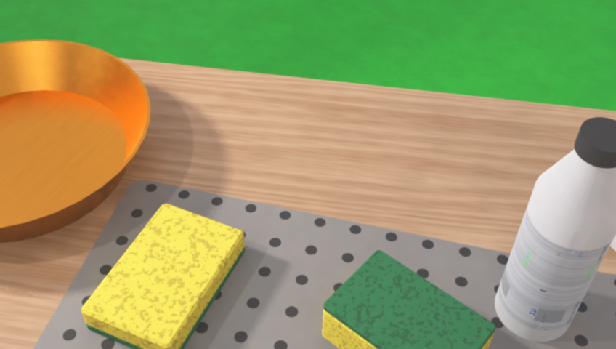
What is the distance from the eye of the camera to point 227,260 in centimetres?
54.7

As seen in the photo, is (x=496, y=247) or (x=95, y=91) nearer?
(x=496, y=247)

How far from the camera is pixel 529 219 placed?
467 millimetres

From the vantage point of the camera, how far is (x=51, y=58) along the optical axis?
0.702 m

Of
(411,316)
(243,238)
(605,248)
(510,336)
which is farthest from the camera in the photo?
(243,238)

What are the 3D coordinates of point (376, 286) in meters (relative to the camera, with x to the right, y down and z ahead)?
(0.048, 0.079, 0.509)

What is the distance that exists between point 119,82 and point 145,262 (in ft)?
0.704

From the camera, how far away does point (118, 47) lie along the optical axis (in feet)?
6.649

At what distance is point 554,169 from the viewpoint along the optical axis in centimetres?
44.8

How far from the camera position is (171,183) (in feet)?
2.072

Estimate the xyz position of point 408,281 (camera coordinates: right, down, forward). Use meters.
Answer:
(0.071, 0.076, 0.512)

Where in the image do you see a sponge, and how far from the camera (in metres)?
(165, 281), 0.529 metres

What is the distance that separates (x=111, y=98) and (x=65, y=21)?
1560 millimetres

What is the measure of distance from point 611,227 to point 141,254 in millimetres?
329

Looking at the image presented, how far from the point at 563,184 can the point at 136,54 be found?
172.4 cm

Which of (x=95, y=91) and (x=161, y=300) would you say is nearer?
(x=161, y=300)

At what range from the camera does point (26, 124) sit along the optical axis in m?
0.675

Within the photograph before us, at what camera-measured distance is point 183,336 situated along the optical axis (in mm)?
510
